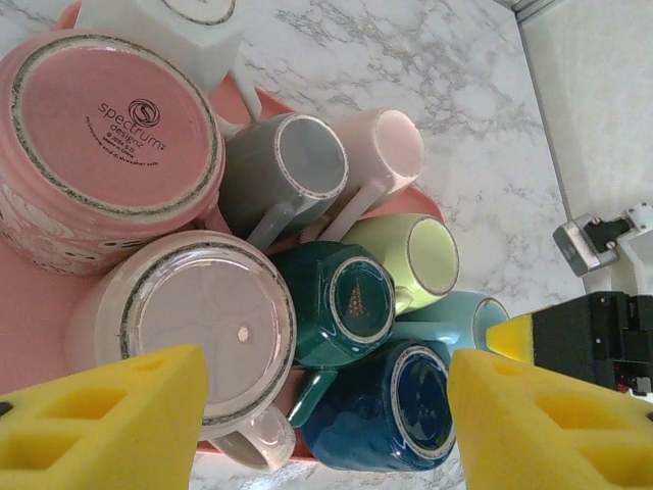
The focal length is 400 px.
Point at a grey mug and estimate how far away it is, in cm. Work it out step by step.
Location: (287, 168)
Edges: (252, 124), (307, 224)
Apparent size = √((307 - 252)² + (224 - 124)²) = 114 px
True size ≈ 6.7 cm
Distance from the camera = focal length × true size / apparent size = 400 × 6.7 / 114 = 23.5 cm
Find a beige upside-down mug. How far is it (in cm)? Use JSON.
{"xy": [199, 327], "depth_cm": 15.7}
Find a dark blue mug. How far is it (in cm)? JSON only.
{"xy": [393, 413], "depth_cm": 23.9}
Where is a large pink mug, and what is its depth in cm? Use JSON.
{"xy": [103, 134], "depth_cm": 15.0}
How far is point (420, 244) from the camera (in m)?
0.271
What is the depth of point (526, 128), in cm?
66.9
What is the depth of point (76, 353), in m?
0.204
